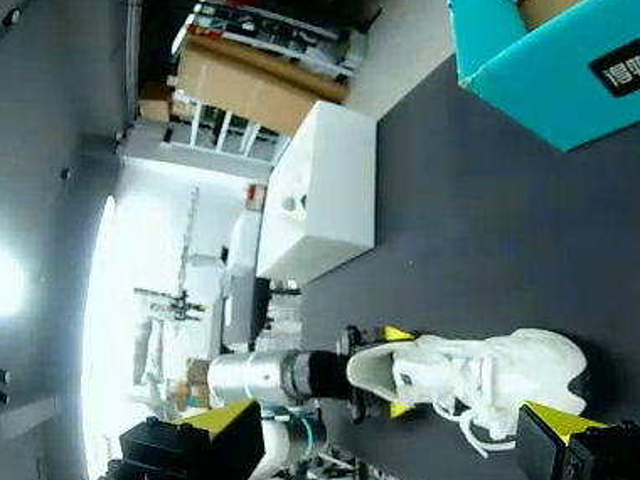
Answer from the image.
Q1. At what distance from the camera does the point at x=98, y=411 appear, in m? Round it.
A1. 3.73 m

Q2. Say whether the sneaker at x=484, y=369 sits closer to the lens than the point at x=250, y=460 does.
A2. No

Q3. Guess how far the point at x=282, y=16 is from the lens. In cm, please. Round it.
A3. 304 cm

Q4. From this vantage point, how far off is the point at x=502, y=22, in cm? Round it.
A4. 34 cm

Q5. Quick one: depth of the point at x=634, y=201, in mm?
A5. 226 mm

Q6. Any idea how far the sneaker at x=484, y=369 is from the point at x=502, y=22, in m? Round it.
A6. 0.40 m

